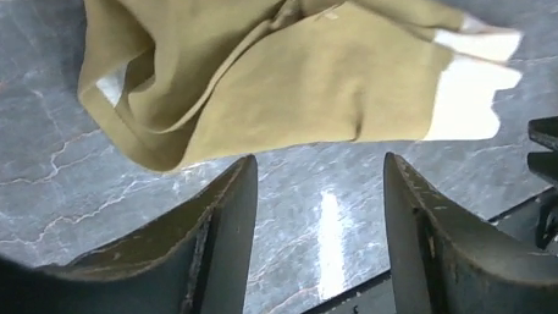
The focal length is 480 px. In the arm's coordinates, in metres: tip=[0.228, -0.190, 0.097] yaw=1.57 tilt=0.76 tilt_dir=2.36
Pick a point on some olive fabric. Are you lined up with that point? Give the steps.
Olive fabric: pixel (237, 42)
Spot straight below the gripper: (218, 94)
Gap right in the picture ≈ 0.012 m
Gap up in the picture ≈ 0.021 m
Picture right, in the arm's axes = (cos(yaw), sin(yaw)) = (cos(1.57), sin(1.57)) = (0.001, 1.000)
Picture up, in the arm's axes = (-sin(yaw), cos(yaw)) = (-1.000, 0.001)
Move = gap right × picture right + gap up × picture up = 0.012 × (0.001, 1.000) + 0.021 × (-1.000, 0.001) = (-0.021, 0.012) m
Target = tip + move = (0.228, -0.190) + (-0.021, 0.012) = (0.207, -0.178) m
Length of the move = √((-0.021)² + 0.012²) = 0.024 m
Lined up (within 0.02 m)? 0.024 ≥ 0.02, so no
